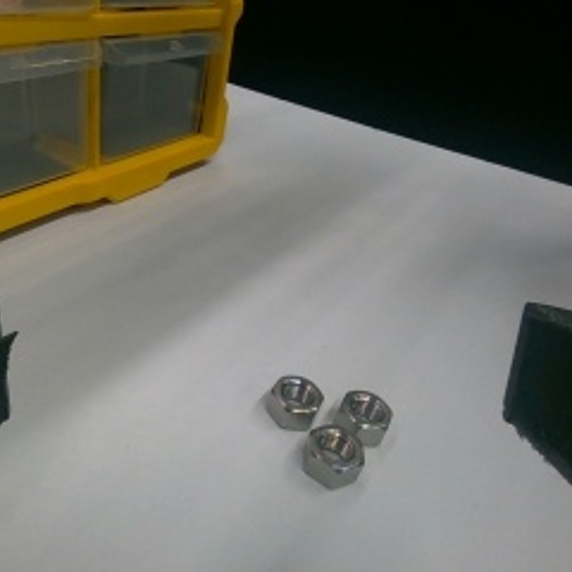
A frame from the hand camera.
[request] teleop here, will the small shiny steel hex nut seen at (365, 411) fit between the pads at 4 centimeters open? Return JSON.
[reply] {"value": true}
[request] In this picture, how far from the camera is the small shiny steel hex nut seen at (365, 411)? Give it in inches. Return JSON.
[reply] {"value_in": 8.6}
